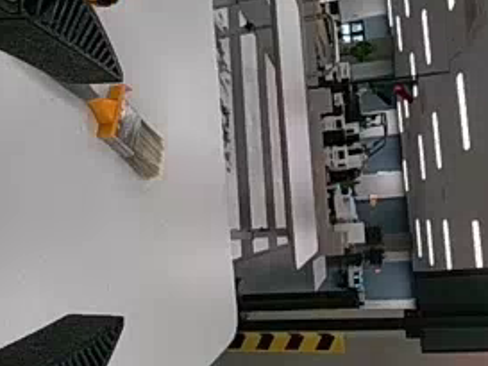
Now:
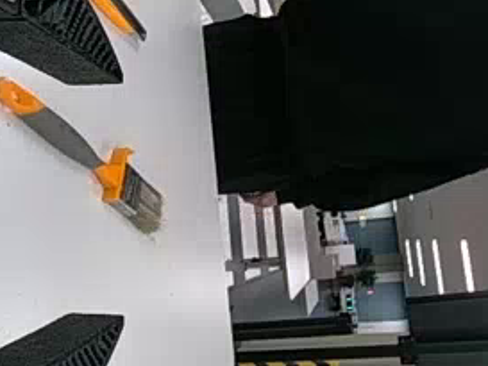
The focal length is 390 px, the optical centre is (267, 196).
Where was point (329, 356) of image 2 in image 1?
[335, 327]
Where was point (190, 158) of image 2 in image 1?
[194, 109]
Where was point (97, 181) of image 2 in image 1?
[91, 114]
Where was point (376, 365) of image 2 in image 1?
[381, 338]
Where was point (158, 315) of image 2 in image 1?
[156, 263]
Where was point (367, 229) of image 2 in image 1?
[377, 208]
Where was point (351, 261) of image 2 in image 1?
[360, 239]
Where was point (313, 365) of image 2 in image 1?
[318, 336]
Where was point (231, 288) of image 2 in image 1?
[237, 261]
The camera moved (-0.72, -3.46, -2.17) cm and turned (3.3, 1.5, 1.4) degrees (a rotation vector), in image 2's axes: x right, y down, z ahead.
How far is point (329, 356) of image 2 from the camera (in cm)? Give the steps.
Same point in image 1: (335, 327)
Lens distortion: small
Without the rotation = (335, 327) rotated by (-3.3, -1.5, -1.4) degrees = (329, 350)
Shift in y = 350 - 356 = -6 px, too small to triangulate
Depth: about 161.1 cm
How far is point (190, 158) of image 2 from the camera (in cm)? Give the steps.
Same point in image 1: (194, 109)
Lens distortion: small
Without the rotation = (194, 109) rotated by (-3.3, -1.5, -1.4) degrees = (182, 134)
Shift in y = 134 - 158 = -24 px
Pixels from centre = 134 - 196 = -62 px
Depth = (focal length * move down - pixels from centre * move ahead) / shift = (390 * (-3.46) - (-62) * (-2.17)) / (-24) = (-1349.4 - 134.54) / (-24) = -1483.94 / (-24) = 61.8 cm
